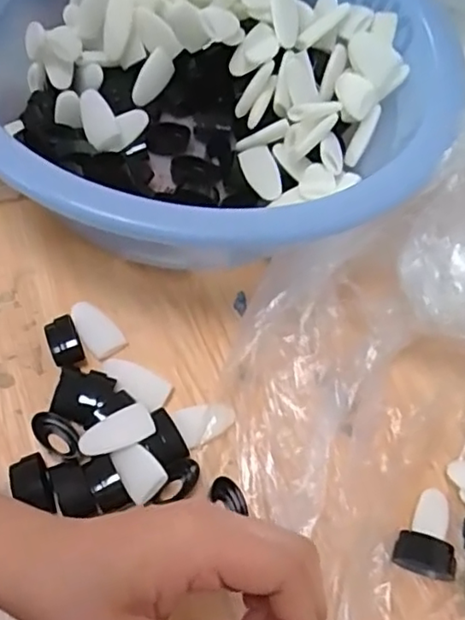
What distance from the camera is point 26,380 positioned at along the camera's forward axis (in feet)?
1.22

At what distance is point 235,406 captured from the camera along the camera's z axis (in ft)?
1.25

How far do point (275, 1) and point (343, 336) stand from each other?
0.27 m

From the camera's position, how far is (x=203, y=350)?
0.40 m

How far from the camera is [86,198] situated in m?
0.32

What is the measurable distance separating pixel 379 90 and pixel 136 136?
0.18m

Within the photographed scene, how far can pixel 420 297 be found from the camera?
0.37 meters

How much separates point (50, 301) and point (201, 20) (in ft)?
0.75

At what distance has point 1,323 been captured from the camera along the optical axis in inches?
15.34

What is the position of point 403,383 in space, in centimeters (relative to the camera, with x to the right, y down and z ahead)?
(11.3, 5.1, 41.9)

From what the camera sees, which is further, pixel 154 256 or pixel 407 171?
pixel 154 256

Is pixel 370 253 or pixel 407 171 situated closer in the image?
pixel 407 171

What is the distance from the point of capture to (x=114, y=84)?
0.49 meters

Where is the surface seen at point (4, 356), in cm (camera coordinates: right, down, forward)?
(-14.6, 3.0, 37.7)

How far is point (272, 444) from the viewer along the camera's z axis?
37.5 centimetres

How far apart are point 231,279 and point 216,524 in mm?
236

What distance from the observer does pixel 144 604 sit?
0.670 ft

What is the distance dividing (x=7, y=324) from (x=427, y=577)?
0.977 feet

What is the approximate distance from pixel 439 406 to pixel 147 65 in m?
0.34

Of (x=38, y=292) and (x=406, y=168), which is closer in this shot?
(x=406, y=168)

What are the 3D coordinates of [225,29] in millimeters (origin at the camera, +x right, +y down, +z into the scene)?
(-7, -201, 455)
